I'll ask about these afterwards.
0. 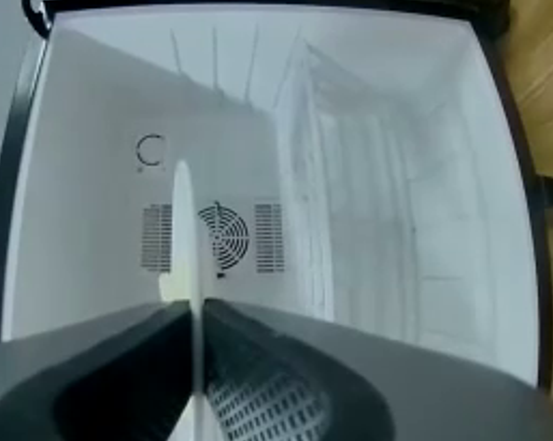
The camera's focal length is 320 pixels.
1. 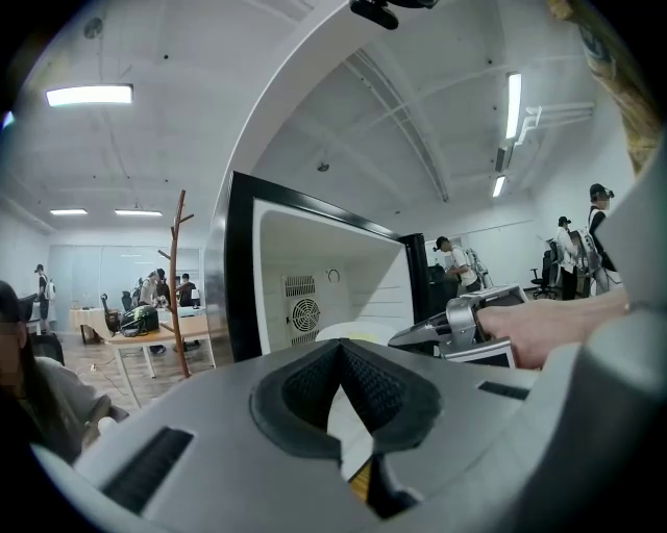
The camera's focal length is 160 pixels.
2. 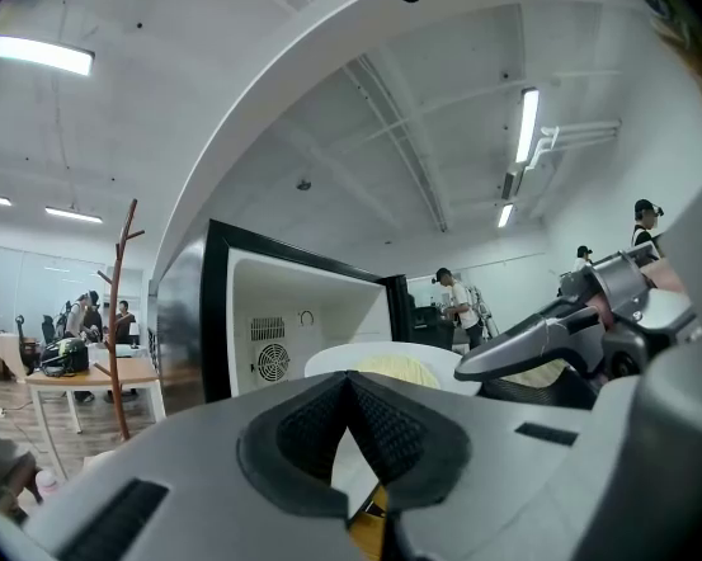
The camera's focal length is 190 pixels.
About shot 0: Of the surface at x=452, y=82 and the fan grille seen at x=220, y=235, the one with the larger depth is the fan grille seen at x=220, y=235.
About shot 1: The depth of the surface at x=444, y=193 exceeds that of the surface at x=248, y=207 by 365.5 cm.
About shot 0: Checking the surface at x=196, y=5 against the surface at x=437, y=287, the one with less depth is the surface at x=196, y=5.
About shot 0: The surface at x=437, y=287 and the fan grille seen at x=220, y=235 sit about 26.2 cm from each other.
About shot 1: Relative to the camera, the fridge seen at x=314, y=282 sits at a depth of 41.1 cm.
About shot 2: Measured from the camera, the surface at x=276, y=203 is 311.3 cm away.
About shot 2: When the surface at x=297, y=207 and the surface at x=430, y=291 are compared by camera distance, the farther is the surface at x=430, y=291.
